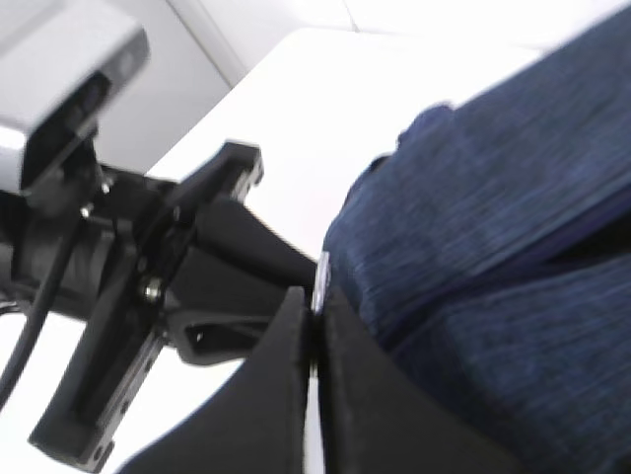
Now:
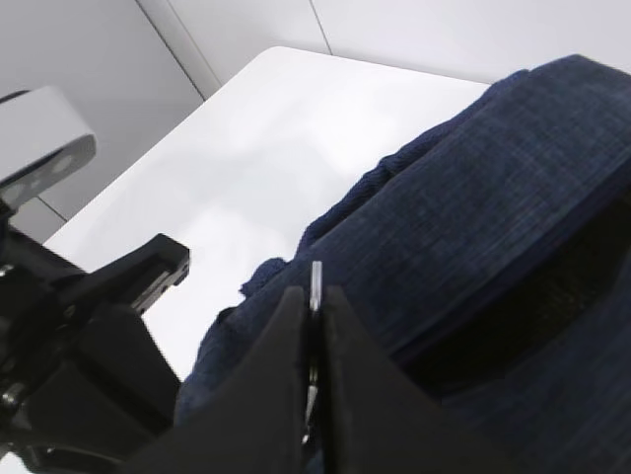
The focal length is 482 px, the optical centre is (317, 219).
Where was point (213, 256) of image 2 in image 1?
hidden
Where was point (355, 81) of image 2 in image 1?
[384, 55]
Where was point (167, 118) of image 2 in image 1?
[198, 110]
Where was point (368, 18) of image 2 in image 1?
out of view
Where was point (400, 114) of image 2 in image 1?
[433, 84]
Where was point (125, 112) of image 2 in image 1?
[158, 106]
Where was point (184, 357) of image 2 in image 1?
hidden
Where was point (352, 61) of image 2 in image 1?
[380, 35]
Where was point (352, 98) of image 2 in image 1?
[382, 72]
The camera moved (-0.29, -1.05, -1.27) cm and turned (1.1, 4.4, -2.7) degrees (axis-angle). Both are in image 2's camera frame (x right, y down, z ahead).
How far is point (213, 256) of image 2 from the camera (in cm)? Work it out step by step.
In image 1: hidden, so can't triangulate
Depth ≈ 49.9 cm
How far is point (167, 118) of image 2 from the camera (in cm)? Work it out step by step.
In image 1: (198, 110)
Lens distortion: small
Corrected for the turn = (198, 110) rotated by (-1.1, -4.4, 2.7) degrees = (164, 111)
Parallax in y = 111 - 118 = -7 px, too small to triangulate
Depth ≈ 102.8 cm
